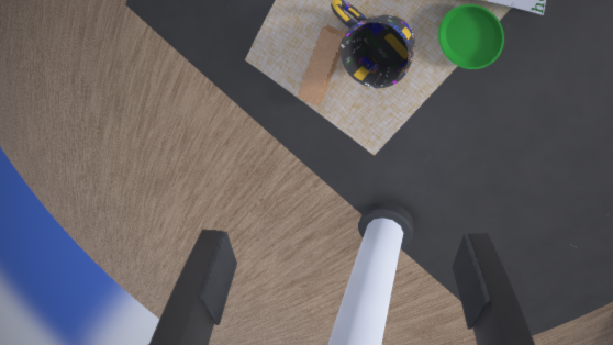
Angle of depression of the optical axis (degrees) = 49°
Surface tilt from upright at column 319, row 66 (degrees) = 90°
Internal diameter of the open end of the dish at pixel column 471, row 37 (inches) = 2.8 inches
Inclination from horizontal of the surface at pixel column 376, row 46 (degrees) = 0°
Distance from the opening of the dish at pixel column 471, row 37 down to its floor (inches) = 0.5 inches
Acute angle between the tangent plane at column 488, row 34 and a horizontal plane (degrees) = 1°
